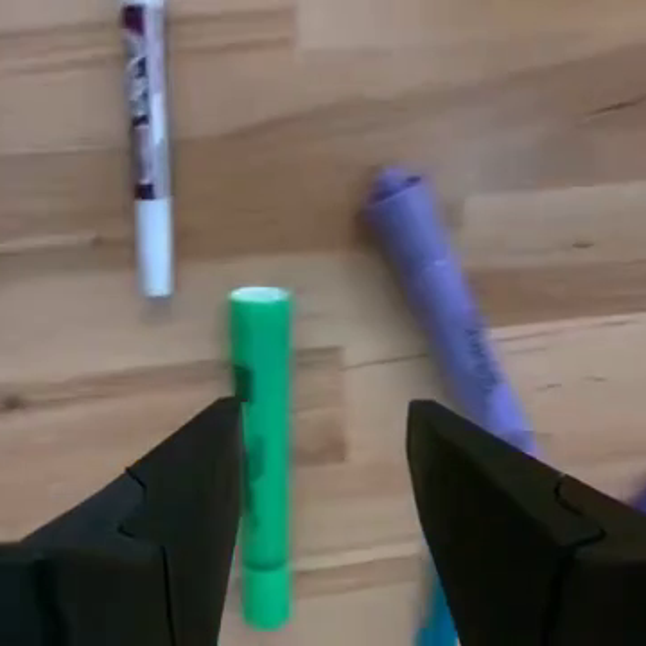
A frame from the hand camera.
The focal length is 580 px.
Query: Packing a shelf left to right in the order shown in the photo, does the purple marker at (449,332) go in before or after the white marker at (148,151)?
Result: After.
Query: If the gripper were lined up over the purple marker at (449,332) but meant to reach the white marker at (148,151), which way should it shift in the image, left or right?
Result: Left.
